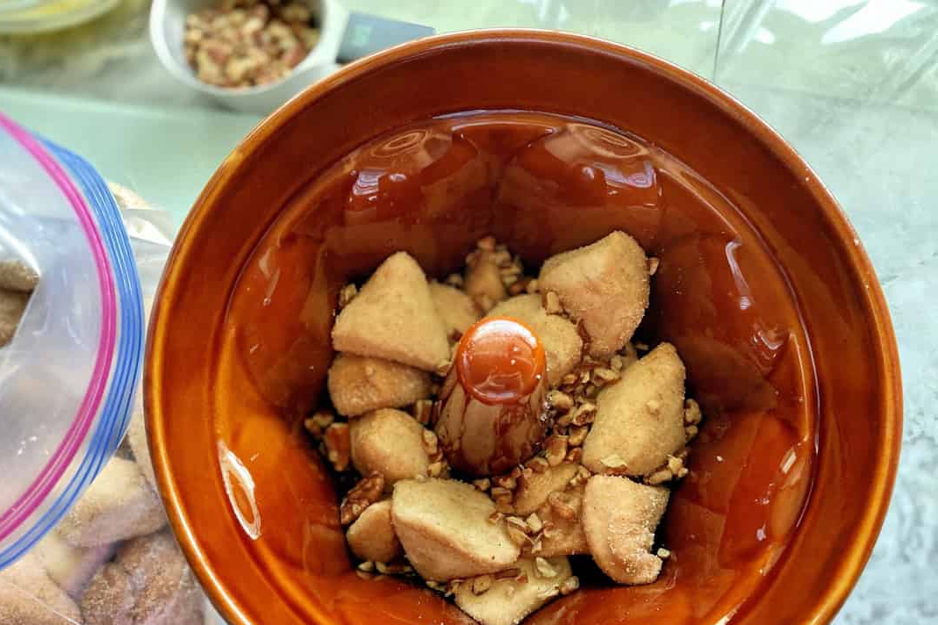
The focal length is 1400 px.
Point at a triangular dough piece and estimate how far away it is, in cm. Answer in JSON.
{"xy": [601, 289], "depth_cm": 52.5}
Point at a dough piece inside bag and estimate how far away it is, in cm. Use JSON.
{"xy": [11, 607], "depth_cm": 58.5}
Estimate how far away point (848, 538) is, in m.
0.47
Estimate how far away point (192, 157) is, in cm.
68.9
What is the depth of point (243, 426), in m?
0.50
